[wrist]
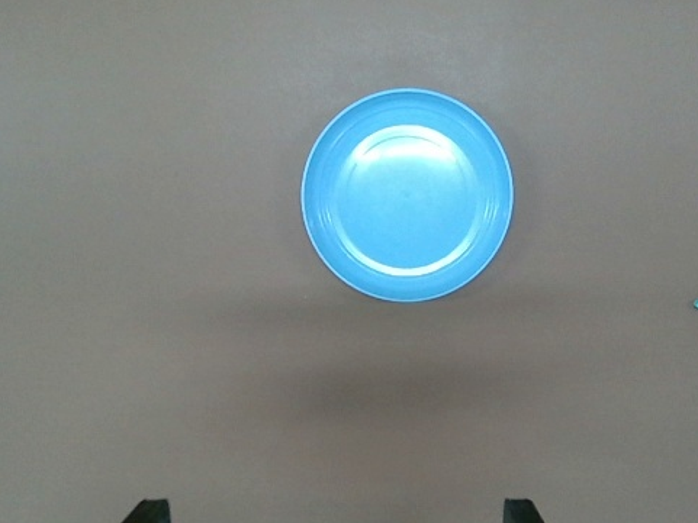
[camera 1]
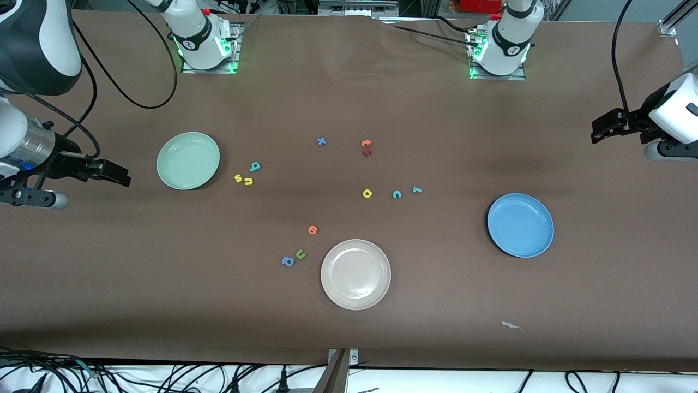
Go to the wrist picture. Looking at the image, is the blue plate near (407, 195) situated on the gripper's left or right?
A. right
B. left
A

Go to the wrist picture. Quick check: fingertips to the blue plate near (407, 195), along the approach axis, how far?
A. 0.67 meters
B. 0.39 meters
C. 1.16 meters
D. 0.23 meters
B

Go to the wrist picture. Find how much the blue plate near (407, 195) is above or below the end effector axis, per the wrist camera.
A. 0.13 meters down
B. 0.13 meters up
B

